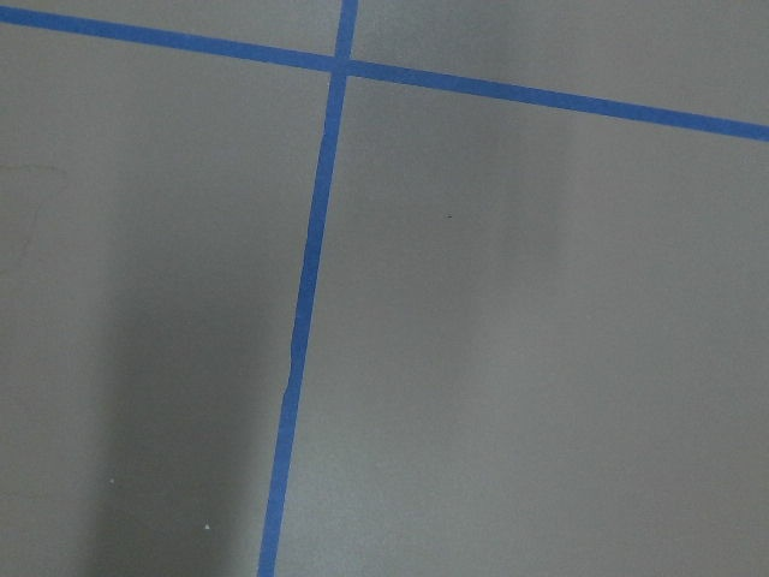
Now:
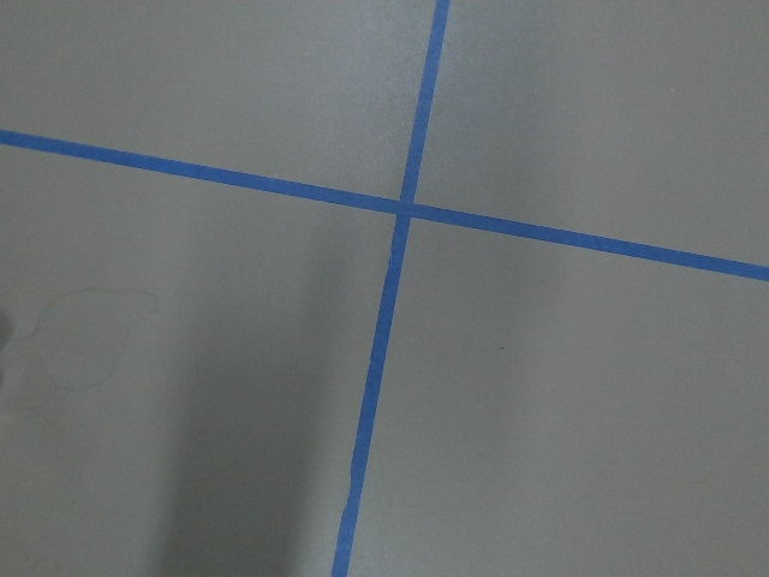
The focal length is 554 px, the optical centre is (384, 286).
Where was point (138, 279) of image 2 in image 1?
[44, 152]
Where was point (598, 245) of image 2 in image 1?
[553, 102]
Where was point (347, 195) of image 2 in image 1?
[275, 51]
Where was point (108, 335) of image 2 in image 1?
[15, 216]
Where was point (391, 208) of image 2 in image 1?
[325, 65]
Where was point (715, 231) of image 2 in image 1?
[678, 84]
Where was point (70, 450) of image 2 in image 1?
out of view
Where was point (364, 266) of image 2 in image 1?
[297, 131]
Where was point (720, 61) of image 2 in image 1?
out of view
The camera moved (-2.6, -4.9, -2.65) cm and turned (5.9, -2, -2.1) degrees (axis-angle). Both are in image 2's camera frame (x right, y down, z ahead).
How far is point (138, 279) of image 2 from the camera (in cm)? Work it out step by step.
In image 1: (44, 152)
Lens distortion: small
With the camera's turn undone = (44, 152) rotated by (-5.9, 2, 2.1) degrees = (80, 202)
Parallax in y = 202 − 279 = -77 px
Pixels from centre = 202 − 286 = -84 px
Depth = (focal length × move down − pixels from centre × move ahead) ÷ parallax = (554 × (-4.9) − (-84) × (-2.65)) ÷ (-77) = (-2714.6 − 222.6) ÷ (-77) = -2937.2 ÷ (-77) = 38.1 cm
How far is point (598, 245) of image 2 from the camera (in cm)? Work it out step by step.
In image 1: (553, 102)
Lens distortion: small
With the camera's turn undone = (553, 102) rotated by (-5.9, 2, 2.1) degrees = (575, 168)
Parallax in y = 168 − 245 = -77 px
Pixels from centre = 168 − 286 = -118 px
Depth = (focal length × move down − pixels from centre × move ahead) ÷ parallax = (554 × (-4.9) − (-118) × (-2.65)) ÷ (-77) = (-2714.6 − 312.7) ÷ (-77) = -3027.3 ÷ (-77) = 39.3 cm
